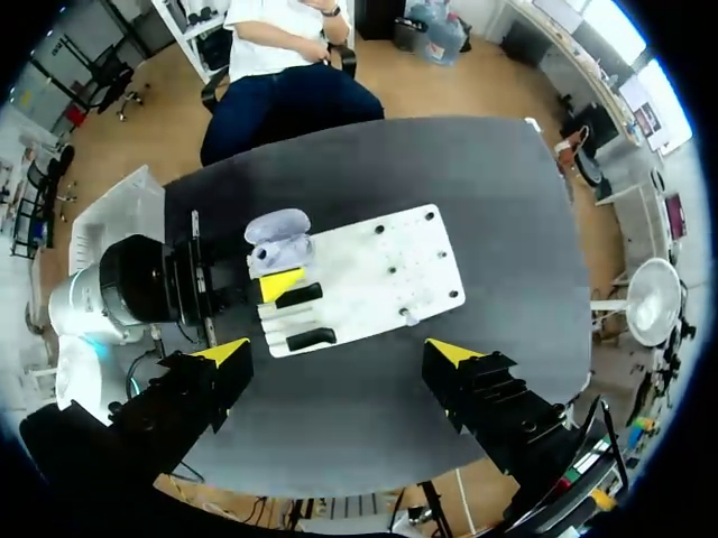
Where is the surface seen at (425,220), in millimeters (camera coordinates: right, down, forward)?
(119, -62, 338)

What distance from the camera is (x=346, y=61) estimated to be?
61.8cm

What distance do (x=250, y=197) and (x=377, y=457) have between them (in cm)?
48.7

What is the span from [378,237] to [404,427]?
1.010 ft

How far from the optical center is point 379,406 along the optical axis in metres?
0.311

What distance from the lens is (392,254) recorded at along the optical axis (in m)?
0.333

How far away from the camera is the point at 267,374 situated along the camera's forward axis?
1.042 feet

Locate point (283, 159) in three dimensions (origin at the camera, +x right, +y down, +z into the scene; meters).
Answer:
(-0.104, -0.170, 0.362)

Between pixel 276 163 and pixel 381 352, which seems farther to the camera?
pixel 276 163

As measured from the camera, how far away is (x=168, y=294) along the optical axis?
153mm

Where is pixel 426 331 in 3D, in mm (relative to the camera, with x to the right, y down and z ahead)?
(119, 102, 325)

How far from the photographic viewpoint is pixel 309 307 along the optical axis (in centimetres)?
32.5

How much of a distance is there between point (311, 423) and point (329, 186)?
0.373 metres

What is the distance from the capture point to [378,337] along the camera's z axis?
1.064 feet

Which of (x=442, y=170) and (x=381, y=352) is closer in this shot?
(x=381, y=352)

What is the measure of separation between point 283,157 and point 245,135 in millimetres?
430

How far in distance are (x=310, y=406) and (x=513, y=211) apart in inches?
18.74

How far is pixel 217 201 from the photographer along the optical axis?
355mm

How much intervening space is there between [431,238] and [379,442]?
1.112 ft

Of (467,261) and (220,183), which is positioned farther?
(220,183)

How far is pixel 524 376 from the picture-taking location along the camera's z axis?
0.310 meters
